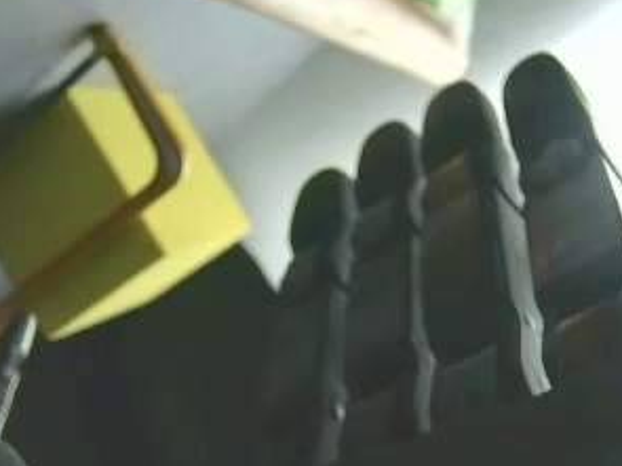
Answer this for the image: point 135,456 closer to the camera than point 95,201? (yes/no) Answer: no
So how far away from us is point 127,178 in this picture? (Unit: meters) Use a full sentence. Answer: Measured from the camera, point 127,178 is 0.398 m away.
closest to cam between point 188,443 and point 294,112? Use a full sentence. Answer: Comparing point 188,443 with point 294,112, the nearer to the camera is point 294,112.
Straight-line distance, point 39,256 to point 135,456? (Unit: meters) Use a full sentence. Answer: Point 135,456 lies at a distance from point 39,256 of about 0.626 m.
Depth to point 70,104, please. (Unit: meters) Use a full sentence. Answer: In this image, the depth of point 70,104 is roughly 0.397 m.
